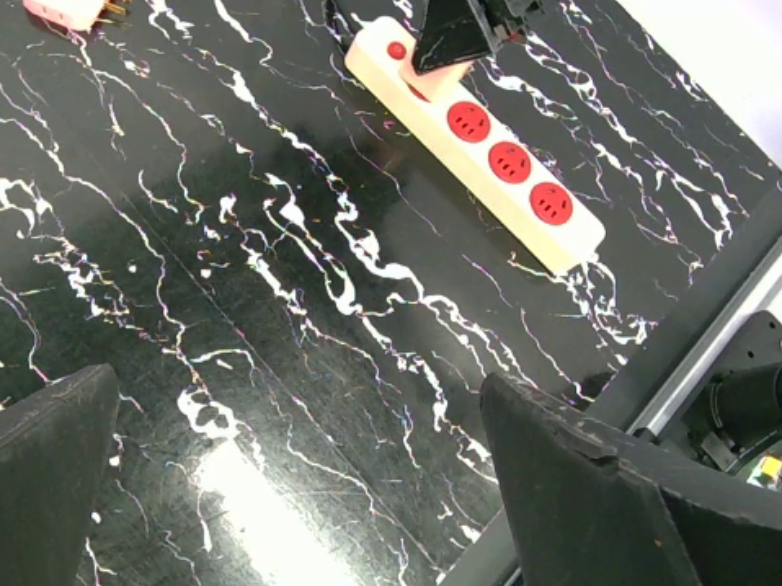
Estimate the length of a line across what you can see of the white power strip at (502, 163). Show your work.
Physical span: about 25.0 cm
Endpoints: (365, 26), (593, 253)
Apparent span = sqrt((593 - 365)^2 + (253 - 26)^2) = 322 px
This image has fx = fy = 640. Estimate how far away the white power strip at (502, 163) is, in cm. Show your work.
Depth = focal length * physical span / apparent span = 640 * 25.0 / 322 = 49.7 cm
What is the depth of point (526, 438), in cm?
12.3
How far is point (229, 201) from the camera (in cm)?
45.8
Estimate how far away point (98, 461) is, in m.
0.139
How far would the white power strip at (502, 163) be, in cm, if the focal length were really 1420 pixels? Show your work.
Depth = focal length * physical span / apparent span = 1420 * 25.0 / 322 = 110.2 cm
